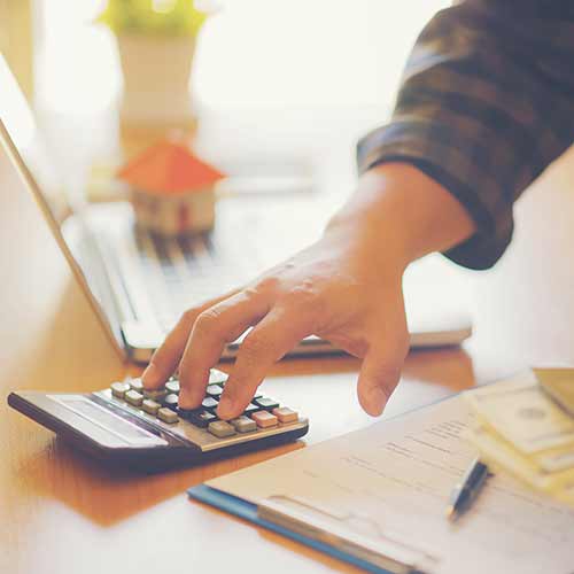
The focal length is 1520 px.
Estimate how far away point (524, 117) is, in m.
1.00
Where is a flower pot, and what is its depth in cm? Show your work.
Position in the image: (156, 80)
Endpoints: (153, 36), (158, 128)
Span in pixels = sqrt((158 - 153)^2 + (128 - 36)^2) = 92 px
Actual span ≈ 10.3 cm
Depth = focal length * actual span / span in pixels = 1520 * 10.3 / 92 = 170.2 cm
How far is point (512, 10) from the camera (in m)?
1.02
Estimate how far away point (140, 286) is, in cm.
110.6
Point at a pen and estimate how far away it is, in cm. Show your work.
Position in the image: (467, 489)
Endpoints: (450, 519), (482, 463)
Span in pixels = sqrt((482 - 450)^2 + (519 - 463)^2) = 64 px
Actual span ≈ 3.3 cm
Depth = focal length * actual span / span in pixels = 1520 * 3.3 / 64 = 78.4 cm
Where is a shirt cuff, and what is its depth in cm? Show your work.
Position in the image: (450, 179)
Endpoints: (389, 124), (506, 246)
Span in pixels = sqrt((506 - 389)^2 + (246 - 124)^2) = 169 px
Actual span ≈ 11.1 cm
Depth = focal length * actual span / span in pixels = 1520 * 11.1 / 169 = 99.8 cm
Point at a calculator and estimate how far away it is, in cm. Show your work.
Position in the image: (160, 424)
Endpoints: (10, 405), (307, 431)
Span in pixels = sqrt((307 - 10)^2 + (431 - 405)^2) = 298 px
Actual span ≈ 16.3 cm
Depth = focal length * actual span / span in pixels = 1520 * 16.3 / 298 = 83.1 cm
